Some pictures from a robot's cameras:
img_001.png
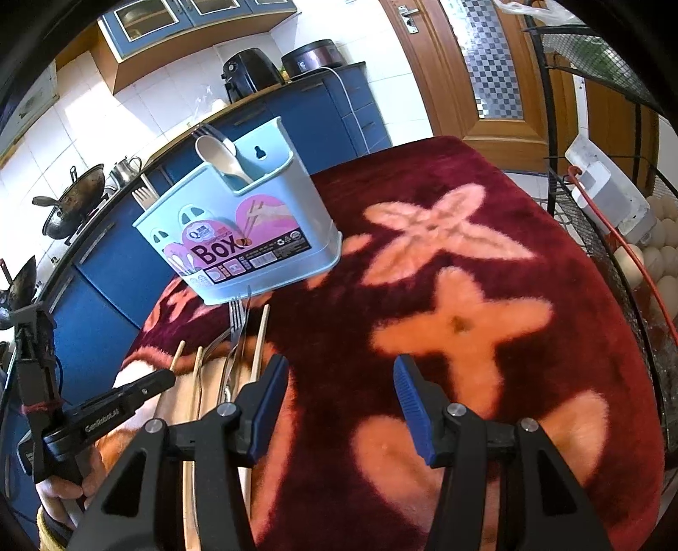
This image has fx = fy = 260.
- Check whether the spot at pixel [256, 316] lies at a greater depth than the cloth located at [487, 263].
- yes
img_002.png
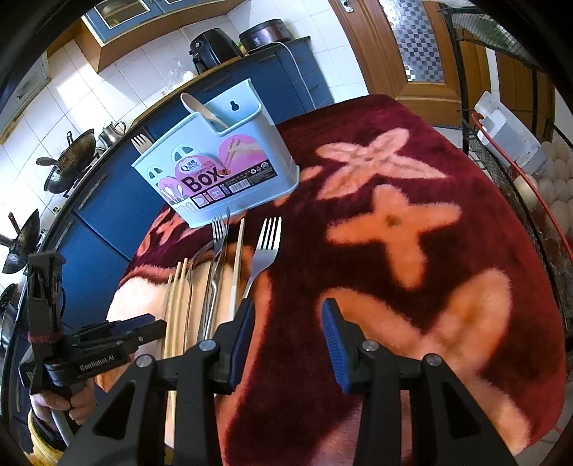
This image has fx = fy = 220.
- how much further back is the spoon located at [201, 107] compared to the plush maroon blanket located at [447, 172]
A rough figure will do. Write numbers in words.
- two inches
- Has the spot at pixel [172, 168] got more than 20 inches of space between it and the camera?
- no
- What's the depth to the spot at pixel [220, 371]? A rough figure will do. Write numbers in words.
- three inches
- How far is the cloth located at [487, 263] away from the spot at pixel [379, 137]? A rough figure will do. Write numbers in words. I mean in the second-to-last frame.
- fifty-eight inches
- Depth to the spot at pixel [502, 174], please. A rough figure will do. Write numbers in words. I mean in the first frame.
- nine inches
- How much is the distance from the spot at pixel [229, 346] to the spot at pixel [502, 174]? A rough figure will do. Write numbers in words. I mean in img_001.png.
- fourteen inches
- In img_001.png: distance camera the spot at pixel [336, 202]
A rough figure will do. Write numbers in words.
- thirteen inches
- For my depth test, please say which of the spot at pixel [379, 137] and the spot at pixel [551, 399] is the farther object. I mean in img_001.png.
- the spot at pixel [379, 137]
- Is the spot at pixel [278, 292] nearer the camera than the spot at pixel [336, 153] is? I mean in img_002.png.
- yes
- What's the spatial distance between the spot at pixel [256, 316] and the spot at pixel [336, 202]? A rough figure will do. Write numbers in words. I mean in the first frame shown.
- seven inches
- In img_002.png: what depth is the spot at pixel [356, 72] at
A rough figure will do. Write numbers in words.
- forty-two inches
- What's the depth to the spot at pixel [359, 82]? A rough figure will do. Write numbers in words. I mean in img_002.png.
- forty-four inches
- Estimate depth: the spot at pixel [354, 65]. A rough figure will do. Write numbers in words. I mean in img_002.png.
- forty inches
